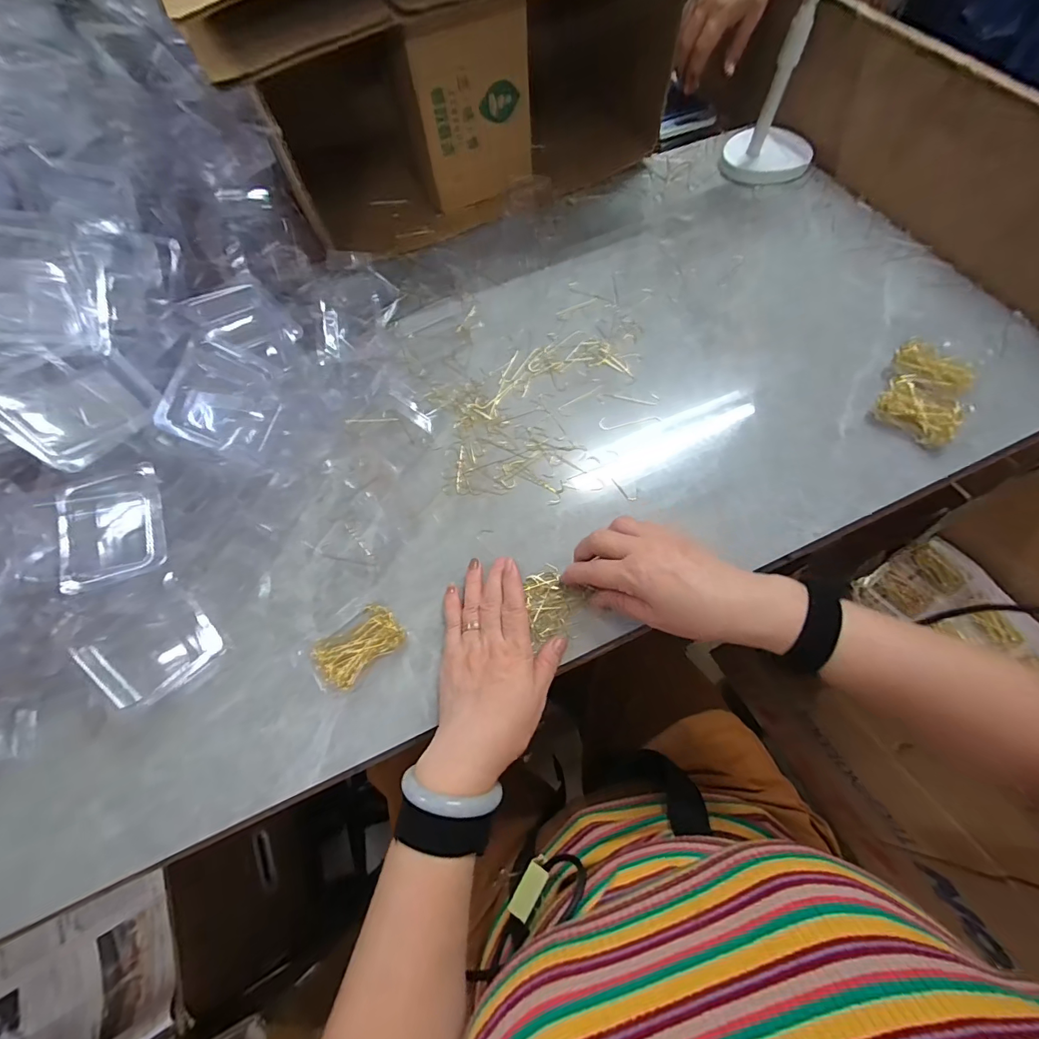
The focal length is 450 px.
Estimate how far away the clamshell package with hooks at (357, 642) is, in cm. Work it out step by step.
Opposite edges: (318, 676), (397, 619)
Actual size ≈ 8.1 cm
Size in pixels = √((397 - 318)² + (676 - 619)²) = 97 px
Distance from the camera = focal length · actual size / size in pixels = 450 · 8.1 / 97 = 37.6 cm
